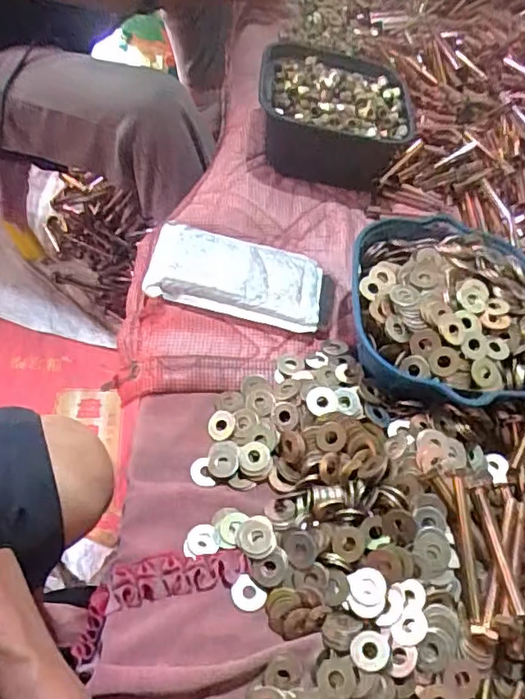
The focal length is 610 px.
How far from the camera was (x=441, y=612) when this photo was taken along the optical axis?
417 millimetres

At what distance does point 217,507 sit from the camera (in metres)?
0.47

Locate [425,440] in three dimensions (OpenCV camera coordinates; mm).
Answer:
(130, 72, 484)

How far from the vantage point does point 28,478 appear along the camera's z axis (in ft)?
1.39

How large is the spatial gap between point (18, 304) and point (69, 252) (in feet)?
0.48

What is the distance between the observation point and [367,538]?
446mm

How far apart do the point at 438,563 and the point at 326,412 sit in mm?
140

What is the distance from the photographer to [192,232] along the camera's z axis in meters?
0.58

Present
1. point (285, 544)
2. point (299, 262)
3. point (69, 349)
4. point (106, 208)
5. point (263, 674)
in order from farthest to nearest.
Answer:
point (106, 208), point (69, 349), point (299, 262), point (285, 544), point (263, 674)

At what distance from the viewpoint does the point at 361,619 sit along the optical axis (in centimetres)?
41.8

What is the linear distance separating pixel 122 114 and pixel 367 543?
60.5cm

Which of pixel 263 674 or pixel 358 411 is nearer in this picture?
pixel 263 674

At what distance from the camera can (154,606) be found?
0.42 m

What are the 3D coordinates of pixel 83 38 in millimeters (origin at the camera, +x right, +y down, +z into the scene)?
(-230, -398, 777)

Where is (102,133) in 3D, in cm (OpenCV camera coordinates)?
(-20.5, -27.8, 77.7)

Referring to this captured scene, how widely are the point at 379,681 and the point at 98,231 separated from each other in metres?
0.93

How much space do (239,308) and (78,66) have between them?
450 millimetres

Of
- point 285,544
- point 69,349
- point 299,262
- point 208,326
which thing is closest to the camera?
point 285,544

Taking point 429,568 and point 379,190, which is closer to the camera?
point 429,568

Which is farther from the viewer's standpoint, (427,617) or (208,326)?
(208,326)

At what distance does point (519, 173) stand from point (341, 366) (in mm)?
374

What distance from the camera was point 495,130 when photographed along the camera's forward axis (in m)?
0.75

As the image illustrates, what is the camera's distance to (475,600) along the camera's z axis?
1.387 feet
